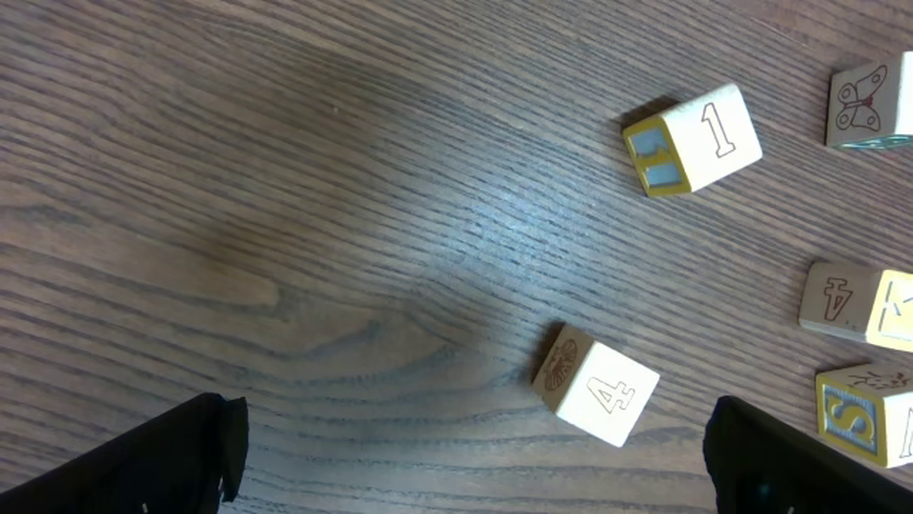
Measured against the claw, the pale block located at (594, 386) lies right.
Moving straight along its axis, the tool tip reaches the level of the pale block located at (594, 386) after 5.6 cm.
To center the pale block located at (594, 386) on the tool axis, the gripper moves 4.8 cm to the right and 4.0 cm down.
